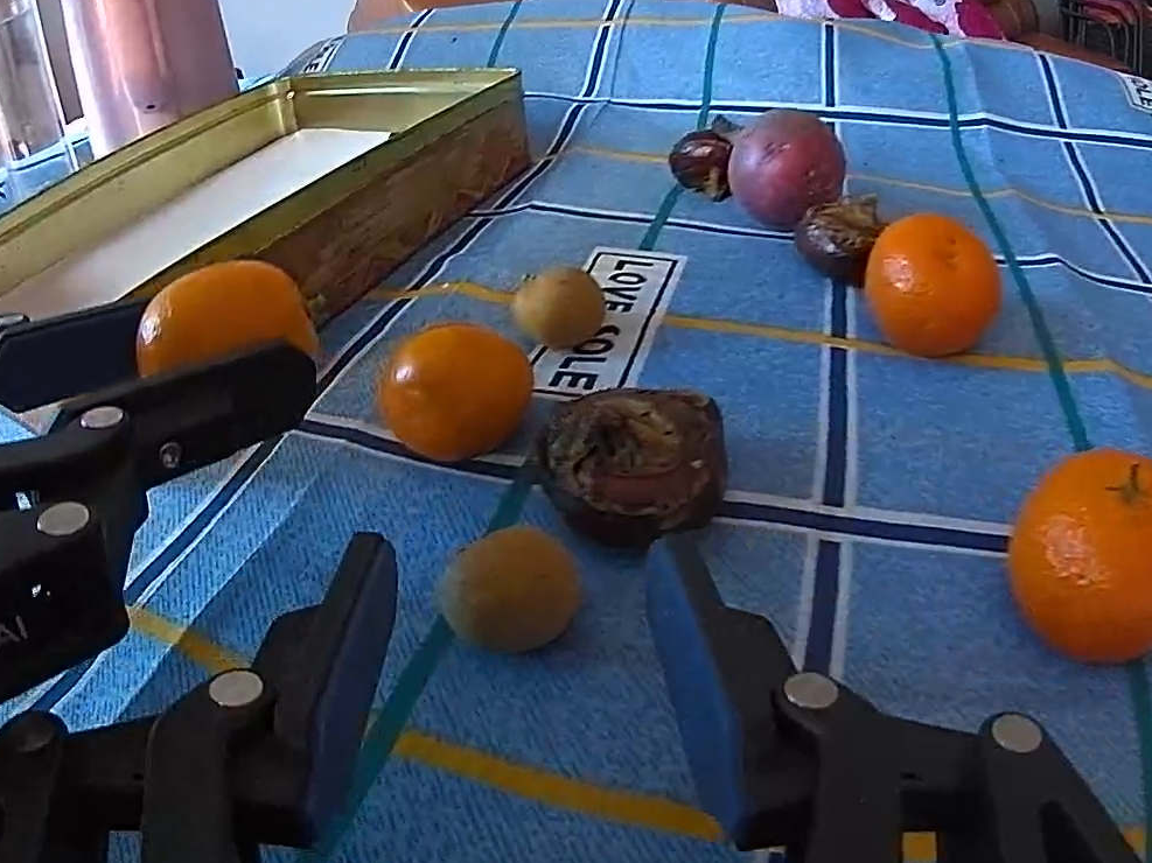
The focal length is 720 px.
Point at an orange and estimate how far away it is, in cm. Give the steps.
Pixel: (452, 387)
Edges: (389, 359), (517, 423)
Apparent size = √((517 - 389)² + (423 - 359)²) = 143 px
True size ≈ 3.6 cm
Depth = focal length · true size / apparent size = 720 · 3.6 / 143 = 18.1 cm
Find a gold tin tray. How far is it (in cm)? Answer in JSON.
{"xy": [329, 176], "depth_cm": 24.4}
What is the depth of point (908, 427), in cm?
17.8
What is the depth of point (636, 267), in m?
0.27
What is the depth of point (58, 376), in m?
0.14
